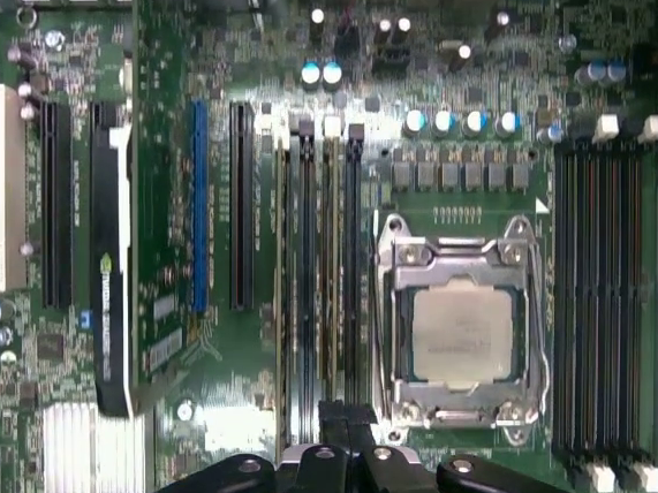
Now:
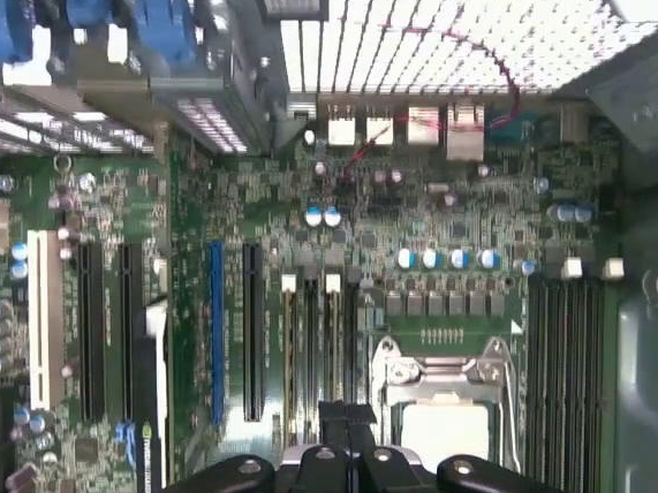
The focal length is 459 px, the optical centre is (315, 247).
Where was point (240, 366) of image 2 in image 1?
[226, 248]
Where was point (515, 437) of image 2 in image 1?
[542, 331]
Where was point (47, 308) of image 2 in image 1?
[5, 173]
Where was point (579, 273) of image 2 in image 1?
[615, 131]
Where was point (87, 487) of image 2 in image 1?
[50, 391]
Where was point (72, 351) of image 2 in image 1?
[34, 233]
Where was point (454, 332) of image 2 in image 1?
[471, 210]
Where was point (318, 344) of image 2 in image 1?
[316, 224]
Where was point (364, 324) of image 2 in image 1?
[368, 201]
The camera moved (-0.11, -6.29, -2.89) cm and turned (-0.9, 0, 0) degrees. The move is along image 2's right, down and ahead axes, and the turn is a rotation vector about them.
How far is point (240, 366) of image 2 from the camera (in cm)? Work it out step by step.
In image 1: (226, 248)
Lens distortion: small
Corrected for the turn = (226, 248) rotated by (0.9, 0, 0) degrees = (226, 241)
Disparity in y = 241 − 366 = -125 px
Pixels from centre = 241 − 247 = -6 px
Depth = (focal length × move down − pixels from centre × move ahead) / disparity = (459 × (-6.29) − (-6) × (-2.89)) / (-125) = (-2887.11 − 17.34) / (-125) = -2904.45 / (-125) = 23.2 cm
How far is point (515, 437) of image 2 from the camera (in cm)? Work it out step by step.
In image 1: (542, 331)
Lens distortion: small
Corrected for the turn = (542, 331) rotated by (0.9, 0, 0) degrees = (541, 324)
Disparity in y = 324 − 437 = -113 px
Pixels from centre = 324 − 247 = 77 px
Depth = (focal length × move down − pixels from centre × move ahead) / disparity = (459 × (-6.29) − 77 × (-2.89)) / (-113) = (-2887.11 − (-222.53)) / (-113) = -2664.58 / (-113) = 23.6 cm
